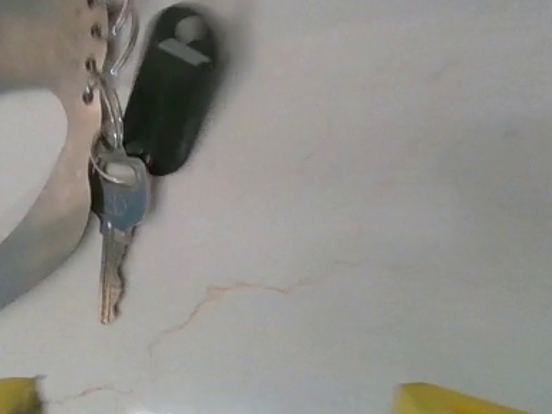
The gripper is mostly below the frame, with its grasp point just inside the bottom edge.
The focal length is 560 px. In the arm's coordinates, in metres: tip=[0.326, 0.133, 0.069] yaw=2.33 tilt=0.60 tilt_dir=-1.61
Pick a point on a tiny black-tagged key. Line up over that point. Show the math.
Tiny black-tagged key: pixel (170, 88)
Spot straight below the gripper: (308, 329)
Offset right in the picture ≈ -0.036 m
Offset up in the picture ≈ 0.063 m
Picture right, in the arm's axes = (cos(yaw), sin(yaw)) = (cos(2.33), sin(2.33)) = (-0.688, 0.725)
Picture up, in the arm's axes = (-sin(yaw), cos(yaw)) = (-0.725, -0.688)
Move = offset right × picture right + offset up × picture up = -0.036 × (-0.688, 0.725) + 0.063 × (-0.725, -0.688) = (-0.021, -0.069) m
Goal = tip + move = (0.326, 0.133) + (-0.021, -0.069) = (0.305, 0.064) m
Length of the move = √((-0.021)² + (-0.069)²) = 0.072 m
Already lined up (within 0.02 m)? 0.072 ≥ 0.02, so no
